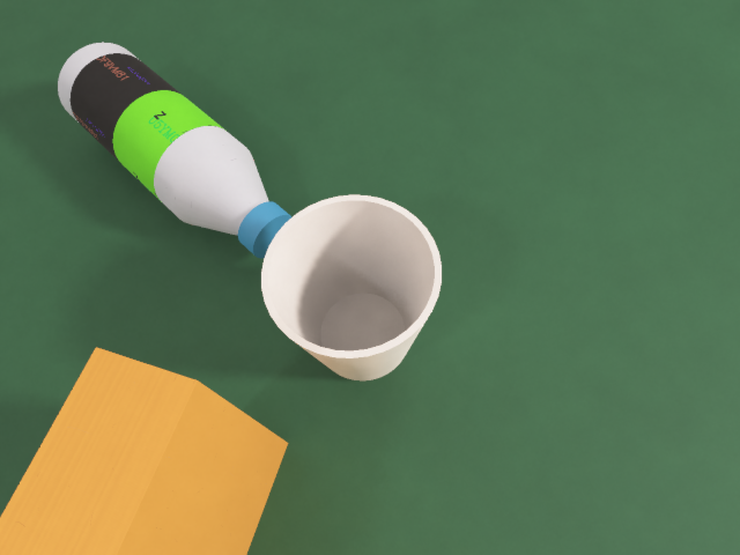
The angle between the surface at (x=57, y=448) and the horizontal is 0 deg.
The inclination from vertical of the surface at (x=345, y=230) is 8 deg.
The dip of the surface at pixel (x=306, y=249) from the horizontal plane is 82 deg.
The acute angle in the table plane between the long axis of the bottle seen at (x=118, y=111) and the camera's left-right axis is 44 deg.
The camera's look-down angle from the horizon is 65 deg.
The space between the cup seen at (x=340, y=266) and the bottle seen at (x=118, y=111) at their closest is 35 mm.
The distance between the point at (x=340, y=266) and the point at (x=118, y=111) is 161 mm.
